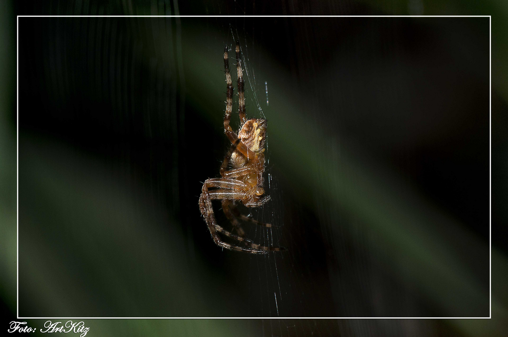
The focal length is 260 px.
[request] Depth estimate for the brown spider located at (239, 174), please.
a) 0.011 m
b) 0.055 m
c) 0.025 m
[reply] c
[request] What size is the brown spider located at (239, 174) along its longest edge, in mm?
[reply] 20 mm.
